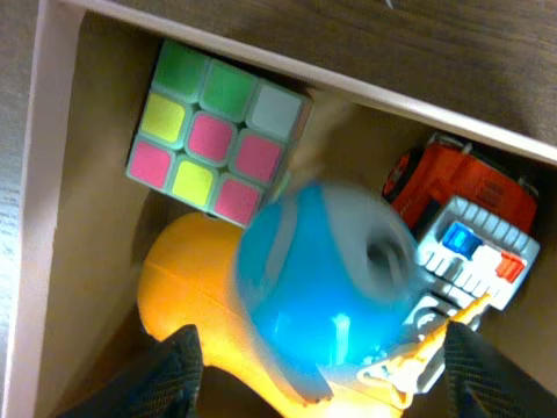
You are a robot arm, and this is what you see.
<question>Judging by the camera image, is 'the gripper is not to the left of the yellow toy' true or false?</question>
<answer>true</answer>
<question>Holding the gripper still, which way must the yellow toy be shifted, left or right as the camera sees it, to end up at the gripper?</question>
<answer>right</answer>
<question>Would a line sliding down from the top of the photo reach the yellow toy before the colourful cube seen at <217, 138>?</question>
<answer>no</answer>
